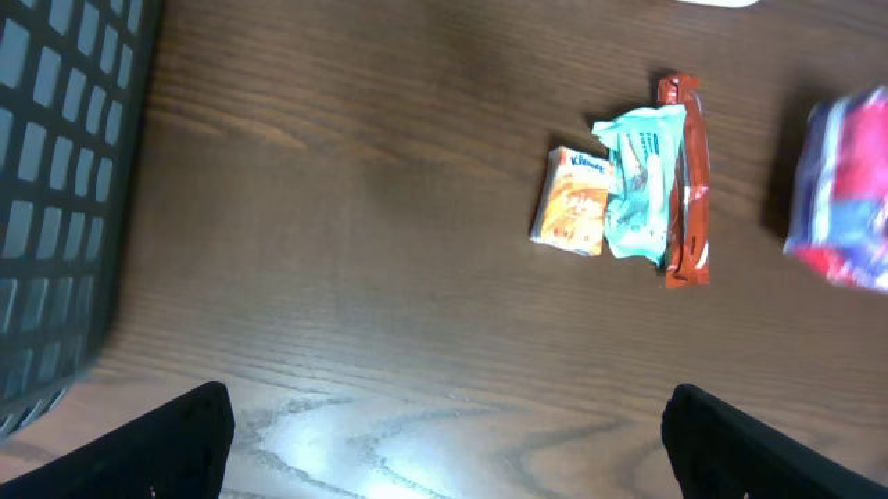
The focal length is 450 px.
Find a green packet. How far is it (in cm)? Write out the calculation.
Position in the image: (643, 136)
Opposite edges: (619, 257), (641, 108)
Size in the image = √((641 − 619)² + (257 − 108)²) = 151 px
Actual size ≈ 11.4 cm
Distance from the camera = focal length × actual size ÷ size in the image = 450 × 11.4 ÷ 151 = 34.0 cm
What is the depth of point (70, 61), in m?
0.24
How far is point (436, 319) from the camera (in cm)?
34.7
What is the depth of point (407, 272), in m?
0.35
